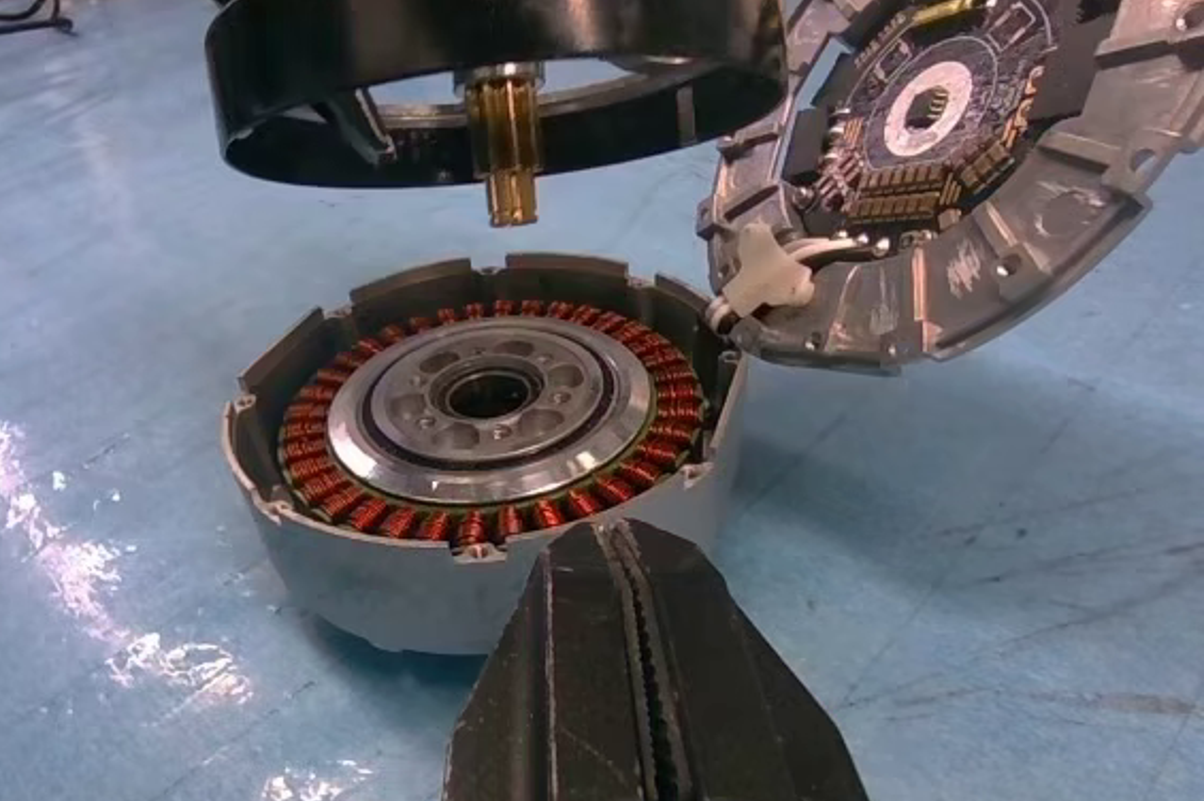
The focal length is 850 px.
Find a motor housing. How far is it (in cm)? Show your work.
Location: (478, 403)
Opposite edges: (267, 543), (712, 334)
Apparent span = √((712 − 267)² + (543 − 334)²) = 492 px
Physical span ≈ 9.2 cm
Depth = focal length × physical span ÷ apparent span = 850 × 9.2 ÷ 492 = 15.9 cm
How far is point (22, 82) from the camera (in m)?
0.558
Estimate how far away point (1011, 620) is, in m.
0.139
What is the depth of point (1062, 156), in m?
0.111
